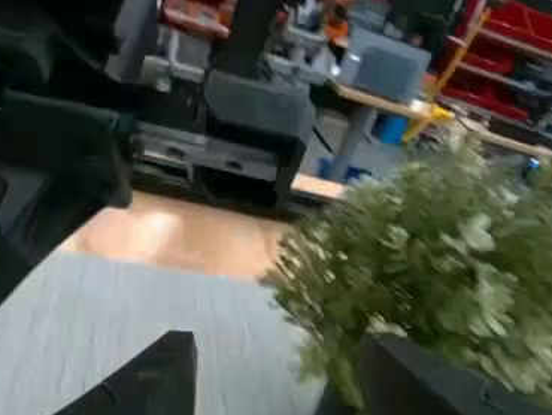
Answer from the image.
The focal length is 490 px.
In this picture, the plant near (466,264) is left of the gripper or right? Right.
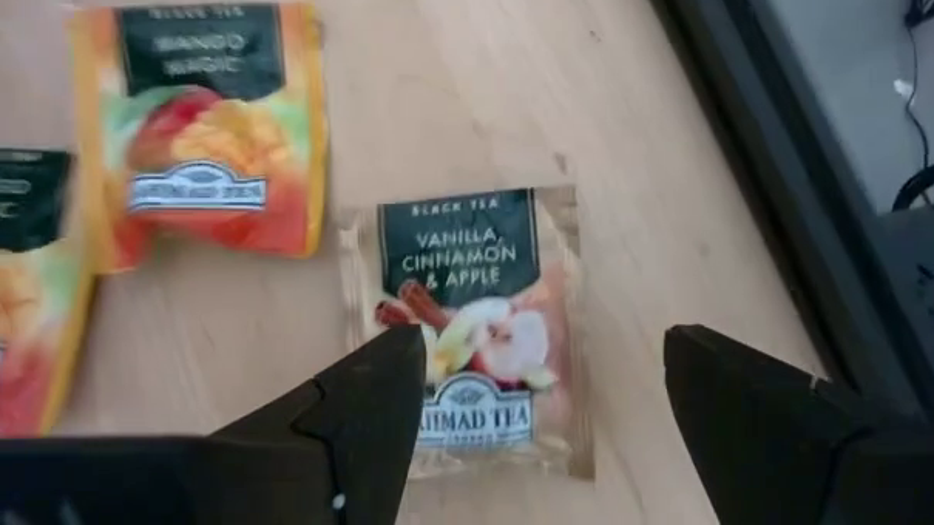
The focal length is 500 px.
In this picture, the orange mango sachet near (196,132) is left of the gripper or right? Left.
